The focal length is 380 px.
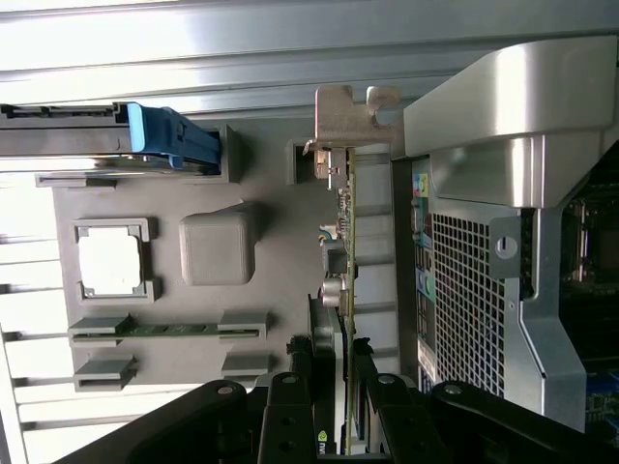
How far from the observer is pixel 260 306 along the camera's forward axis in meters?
0.30

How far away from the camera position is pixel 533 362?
145 mm

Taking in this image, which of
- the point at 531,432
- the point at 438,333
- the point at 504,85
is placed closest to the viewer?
the point at 531,432

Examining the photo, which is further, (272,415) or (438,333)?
(438,333)

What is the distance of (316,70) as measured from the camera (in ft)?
0.93

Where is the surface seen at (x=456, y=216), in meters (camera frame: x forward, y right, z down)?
(0.208, 0.081, -0.011)

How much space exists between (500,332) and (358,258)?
0.477 ft

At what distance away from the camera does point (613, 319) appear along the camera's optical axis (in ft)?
0.96

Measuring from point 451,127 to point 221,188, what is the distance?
178 millimetres

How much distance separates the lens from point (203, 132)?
0.21 metres

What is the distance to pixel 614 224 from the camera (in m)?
0.28

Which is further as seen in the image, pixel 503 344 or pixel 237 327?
pixel 237 327

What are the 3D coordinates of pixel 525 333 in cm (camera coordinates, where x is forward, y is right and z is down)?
(15.1, 8.7, 3.9)

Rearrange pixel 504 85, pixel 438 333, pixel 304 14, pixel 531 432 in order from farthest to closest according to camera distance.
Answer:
pixel 304 14
pixel 438 333
pixel 504 85
pixel 531 432

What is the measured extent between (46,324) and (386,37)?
351 millimetres

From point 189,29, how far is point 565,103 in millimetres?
255

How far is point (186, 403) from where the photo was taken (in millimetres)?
90

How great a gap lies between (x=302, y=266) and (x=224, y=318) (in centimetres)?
7.1

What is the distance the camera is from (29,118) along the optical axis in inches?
5.36

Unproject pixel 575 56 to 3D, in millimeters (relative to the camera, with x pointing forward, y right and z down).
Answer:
(123, 87, -59)

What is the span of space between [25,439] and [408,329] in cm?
33.6

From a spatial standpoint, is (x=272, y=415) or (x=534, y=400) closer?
(x=272, y=415)

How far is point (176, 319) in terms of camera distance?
0.990ft
